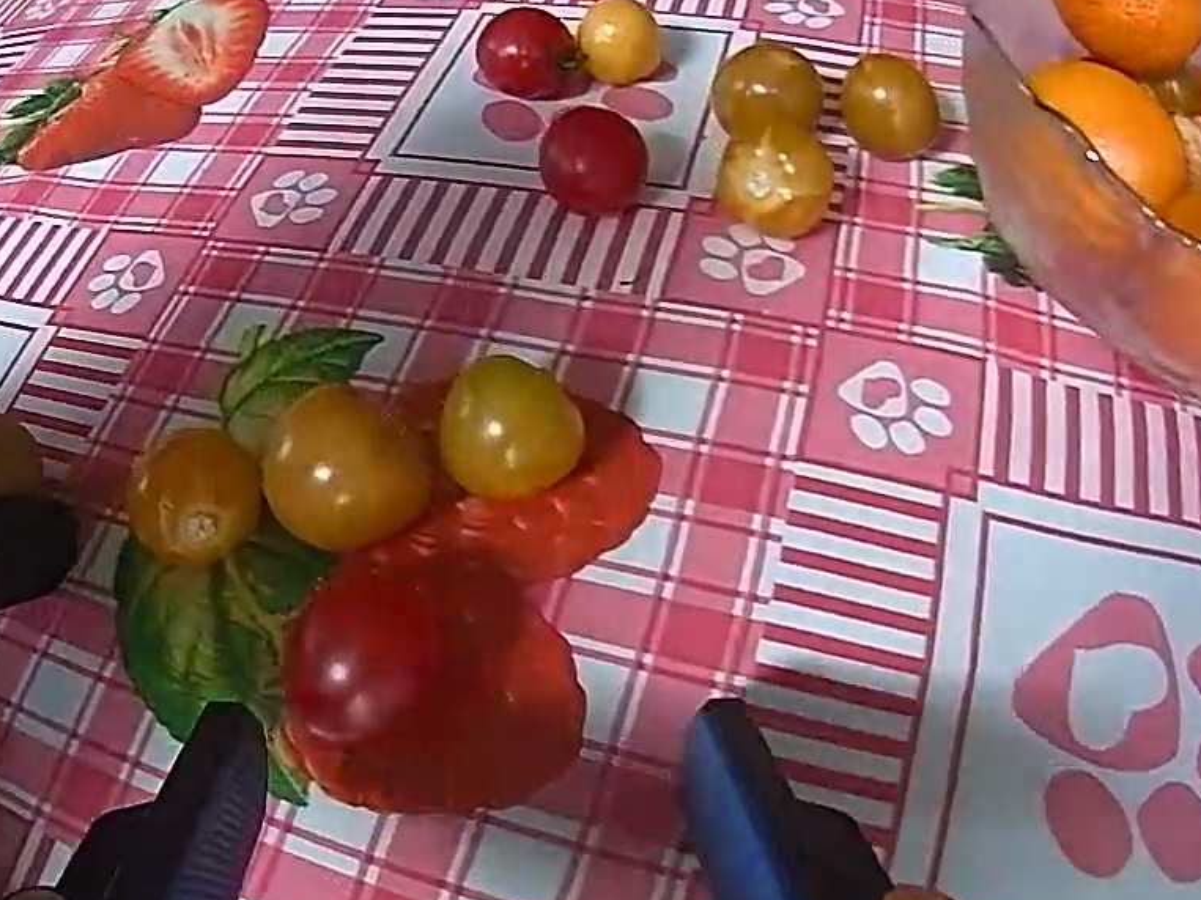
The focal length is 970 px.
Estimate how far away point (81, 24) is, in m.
0.28
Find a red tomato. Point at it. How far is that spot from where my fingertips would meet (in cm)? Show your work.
Where the fingertips would meet: pixel (476, 749), depth ≈ 12.9 cm
Red tomato: pixel (594, 162), depth ≈ 17.0 cm
Ahead = object depth − fingertip depth = 17.0 − 12.9 = 4.1 cm
Right of the fingertips ≈ 2.2 cm
Down from the fingertips ≈ -9.5 cm
Total distance = √(ahead² + right² + down²) = √(4.1² + 2.2² + (-9.5)²) = 10.6 cm
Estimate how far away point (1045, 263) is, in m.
0.14
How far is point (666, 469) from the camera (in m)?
0.15
